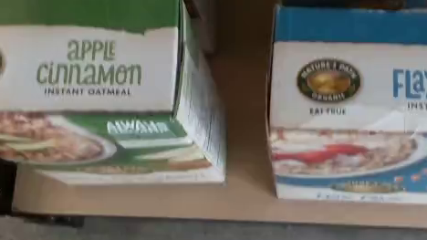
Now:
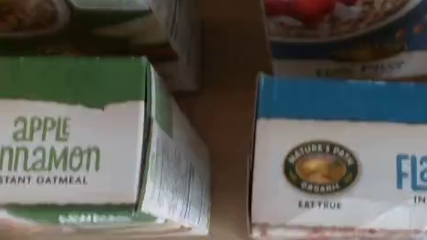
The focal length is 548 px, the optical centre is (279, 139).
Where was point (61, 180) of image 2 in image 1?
[109, 91]
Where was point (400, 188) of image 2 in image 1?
[395, 96]
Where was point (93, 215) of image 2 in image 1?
[136, 122]
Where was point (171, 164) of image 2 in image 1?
[198, 94]
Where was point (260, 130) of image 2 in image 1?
[277, 50]
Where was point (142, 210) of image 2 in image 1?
[177, 119]
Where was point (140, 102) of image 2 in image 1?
[175, 28]
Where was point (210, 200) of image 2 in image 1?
[226, 150]
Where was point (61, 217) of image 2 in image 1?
[109, 124]
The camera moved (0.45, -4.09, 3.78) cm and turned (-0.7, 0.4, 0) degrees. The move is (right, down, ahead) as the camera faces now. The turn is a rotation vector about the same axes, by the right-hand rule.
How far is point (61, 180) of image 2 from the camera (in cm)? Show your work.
In image 1: (109, 91)
Lens distortion: small
With the camera's turn undone = (109, 91) rotated by (0.7, -0.4, 0) degrees = (105, 84)
Shift in y = 84 - 180 = -96 px
Pixels from centre = 84 - 139 = -55 px
Depth = (focal length * move down - pixels from centre * move ahead) / shift = (548 * (-4.09) - (-55) * 3.78) / (-96) = (-2241.32 - (-207.9)) / (-96) = -2033.42 / (-96) = 21.2 cm
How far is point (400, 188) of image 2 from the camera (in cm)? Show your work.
In image 1: (395, 96)
Lens distortion: small
With the camera's turn undone = (395, 96) rotated by (0.7, -0.4, 0) degrees = (391, 89)
Shift in y = 89 - 188 = -99 px
Pixels from centre = 89 - 139 = -50 px
Depth = (focal length * move down - pixels from centre * move ahead) / shift = (548 * (-4.09) - (-50) * 3.78) / (-99) = (-2241.32 - (-189)) / (-99) = -2052.32 / (-99) = 20.7 cm
